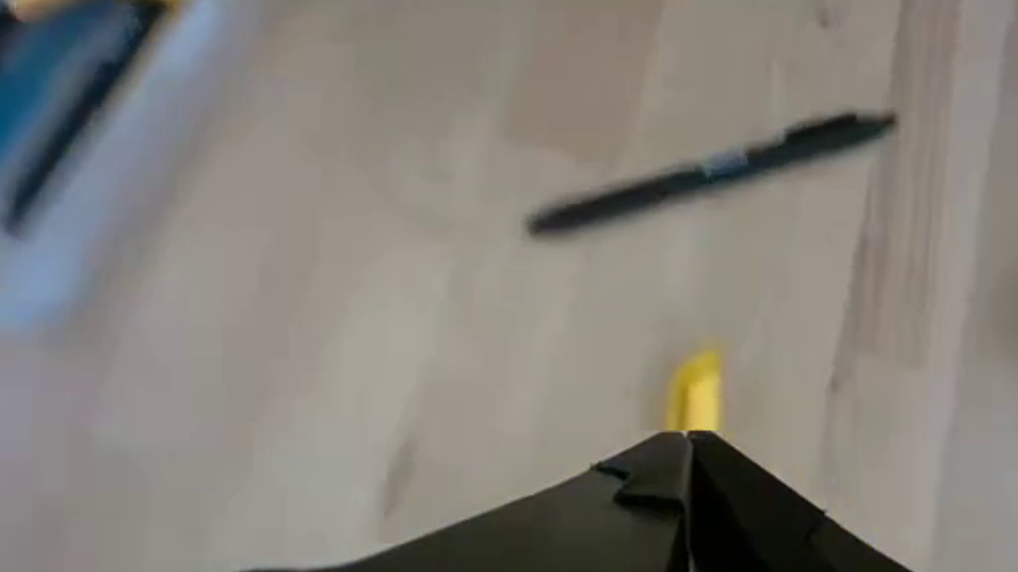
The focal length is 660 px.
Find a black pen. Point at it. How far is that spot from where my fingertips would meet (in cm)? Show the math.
Where the fingertips would meet: at (664, 462), depth ~ 11.0 cm
Black pen: at (821, 138), depth ~ 24.6 cm
Forward = object depth - fingertip depth = 24.6 - 11.0 = 13.6 cm
Right of the fingertips ~ 7.2 cm
Down from the fingertips ~ -9.8 cm
Total distance = sqrt(forward**2 + right**2 + down**2) = sqrt(13.6**2 + 7.2**2 + (-9.8)**2) = 18.2 cm
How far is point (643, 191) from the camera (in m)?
0.235
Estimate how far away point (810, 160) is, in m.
0.248
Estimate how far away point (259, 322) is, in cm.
21.3
